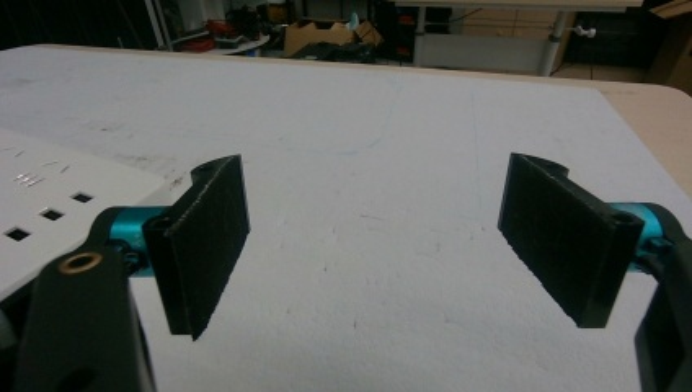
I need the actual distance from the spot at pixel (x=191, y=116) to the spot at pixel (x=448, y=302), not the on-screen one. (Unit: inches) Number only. 10.7
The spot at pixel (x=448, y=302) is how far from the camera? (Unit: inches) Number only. 6.0
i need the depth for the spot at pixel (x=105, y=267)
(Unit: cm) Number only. 6.4
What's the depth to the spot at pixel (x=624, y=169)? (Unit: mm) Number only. 237
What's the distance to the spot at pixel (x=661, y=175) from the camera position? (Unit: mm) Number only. 230
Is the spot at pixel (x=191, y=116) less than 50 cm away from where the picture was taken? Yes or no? yes
